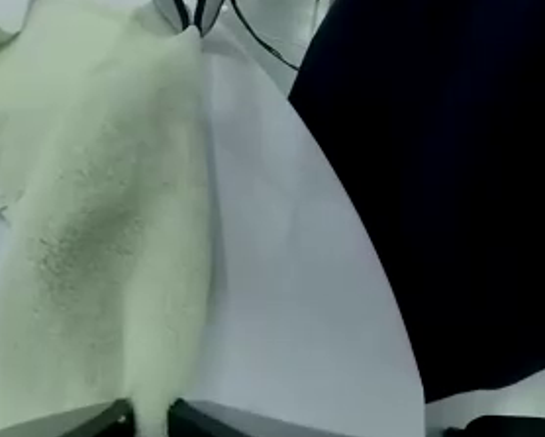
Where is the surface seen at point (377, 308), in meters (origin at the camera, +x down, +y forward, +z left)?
(0.045, 0.160, -0.057)

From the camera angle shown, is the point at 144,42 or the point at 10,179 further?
the point at 144,42

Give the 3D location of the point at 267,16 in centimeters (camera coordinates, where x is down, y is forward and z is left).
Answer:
(-184.1, 261.4, -8.6)

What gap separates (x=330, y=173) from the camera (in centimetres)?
21.1

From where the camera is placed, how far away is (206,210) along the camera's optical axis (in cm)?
16.1

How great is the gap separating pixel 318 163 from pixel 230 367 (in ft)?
0.48

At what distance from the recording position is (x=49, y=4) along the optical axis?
311 mm

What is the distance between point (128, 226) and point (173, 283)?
0.04m

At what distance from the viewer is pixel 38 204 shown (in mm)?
127

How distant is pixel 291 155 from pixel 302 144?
1.8 cm

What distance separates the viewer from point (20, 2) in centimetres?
33.0

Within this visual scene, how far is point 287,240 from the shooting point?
0.17 metres

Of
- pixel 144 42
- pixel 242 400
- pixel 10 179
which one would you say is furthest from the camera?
pixel 144 42

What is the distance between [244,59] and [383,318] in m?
0.25

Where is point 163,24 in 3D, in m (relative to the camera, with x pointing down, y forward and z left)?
(-0.194, 0.257, 0.089)

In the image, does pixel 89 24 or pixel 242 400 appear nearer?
pixel 242 400

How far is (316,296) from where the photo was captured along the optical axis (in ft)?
0.50

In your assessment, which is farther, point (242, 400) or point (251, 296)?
point (251, 296)

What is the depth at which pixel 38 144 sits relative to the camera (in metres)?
0.16

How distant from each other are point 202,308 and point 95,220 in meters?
0.07

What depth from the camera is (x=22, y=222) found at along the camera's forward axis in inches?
4.70

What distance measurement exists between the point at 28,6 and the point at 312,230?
0.53 meters

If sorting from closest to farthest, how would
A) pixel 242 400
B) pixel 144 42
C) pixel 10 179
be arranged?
pixel 242 400, pixel 10 179, pixel 144 42
